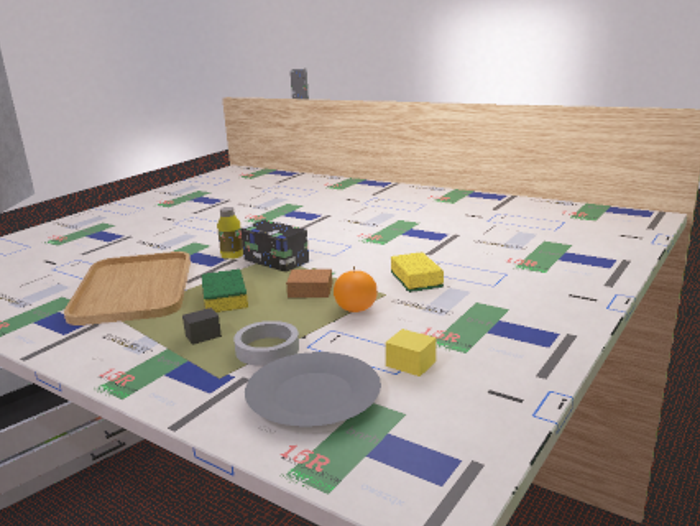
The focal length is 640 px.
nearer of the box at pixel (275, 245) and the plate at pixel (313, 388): plate
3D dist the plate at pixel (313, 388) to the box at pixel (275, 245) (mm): 450
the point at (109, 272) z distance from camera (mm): 1274
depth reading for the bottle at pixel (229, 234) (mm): 1305
